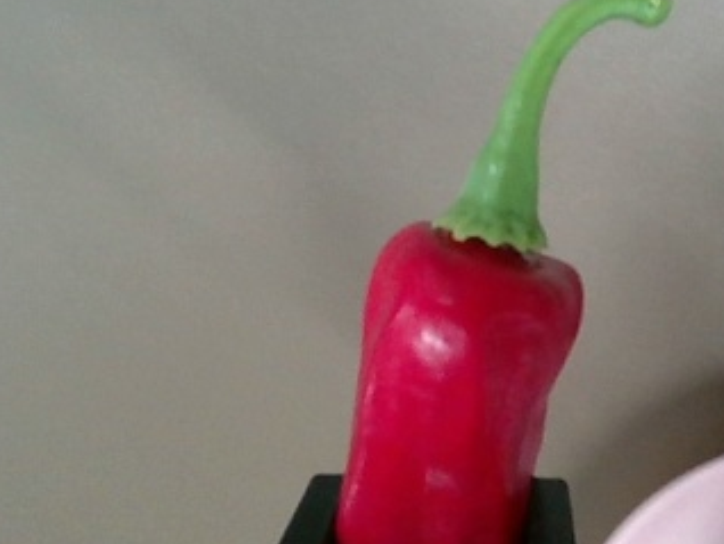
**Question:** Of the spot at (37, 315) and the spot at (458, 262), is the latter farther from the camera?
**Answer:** no

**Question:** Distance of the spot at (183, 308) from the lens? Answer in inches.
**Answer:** Approximately 14.7 inches.

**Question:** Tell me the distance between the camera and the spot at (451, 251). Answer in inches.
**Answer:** The spot at (451, 251) sits about 5.3 inches away.

